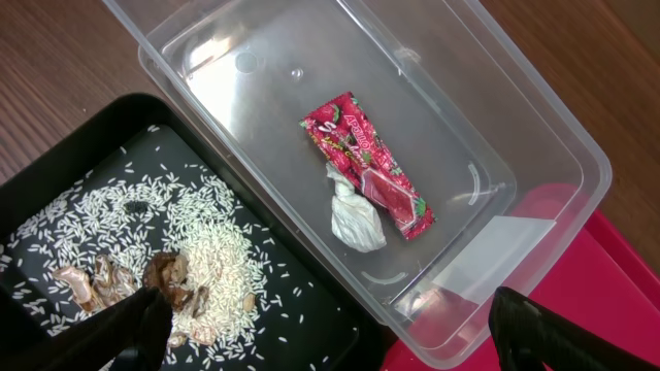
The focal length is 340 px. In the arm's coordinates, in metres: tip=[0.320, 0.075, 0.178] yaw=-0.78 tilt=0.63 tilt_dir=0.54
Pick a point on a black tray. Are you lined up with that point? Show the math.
Black tray: pixel (337, 334)
Going straight down, the gripper lands at: (289, 259)
Offset right in the image: about 0.041 m
Offset up in the image: about -0.062 m
Image right, in the arm's axes = (cos(yaw), sin(yaw)) = (cos(-0.78), sin(-0.78)) = (0.711, -0.703)
Image up, in the arm's axes = (-sin(yaw), cos(yaw)) = (0.703, 0.711)
Move = offset right * image right + offset up * image up = 0.041 * (0.711, -0.703) + (-0.062) * (0.703, 0.711) = (-0.014, -0.073) m
New position = tip + move = (0.320, 0.075) + (-0.014, -0.073) = (0.306, 0.002) m
Length of the move = sqrt((-0.014)^2 + (-0.073)^2) = 0.074 m
Lined up (within 0.02 m)? 0.074 >= 0.02, so no
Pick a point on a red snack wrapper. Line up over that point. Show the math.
Red snack wrapper: pixel (337, 125)
Going straight down, the gripper lands at: (289, 259)
Offset right in the image: about 0.036 m
Offset up in the image: about 0.112 m
Image right, in the arm's axes = (cos(yaw), sin(yaw)) = (cos(-0.78), sin(-0.78)) = (0.711, -0.703)
Image up, in the arm's axes = (-sin(yaw), cos(yaw)) = (0.703, 0.711)
Move = offset right * image right + offset up * image up = 0.036 * (0.711, -0.703) + 0.112 * (0.703, 0.711) = (0.104, 0.054) m
New position = tip + move = (0.320, 0.075) + (0.104, 0.054) = (0.424, 0.129) m
Length of the move = sqrt(0.104^2 + 0.054^2) = 0.117 m
Lined up already (within 0.02 m)? 0.117 >= 0.02, so no
